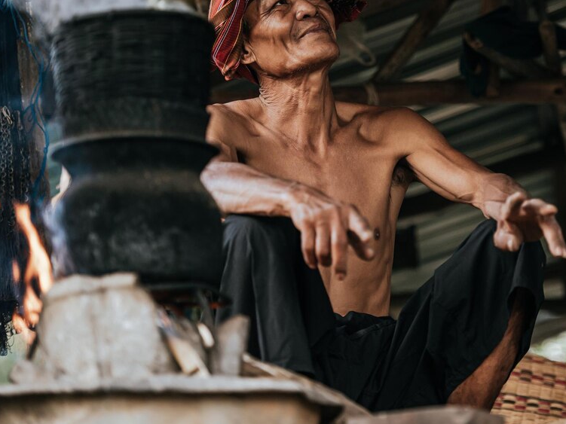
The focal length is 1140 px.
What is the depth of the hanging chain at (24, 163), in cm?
403.9
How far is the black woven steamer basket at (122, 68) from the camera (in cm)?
232.0
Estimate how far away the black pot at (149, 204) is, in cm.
227.3
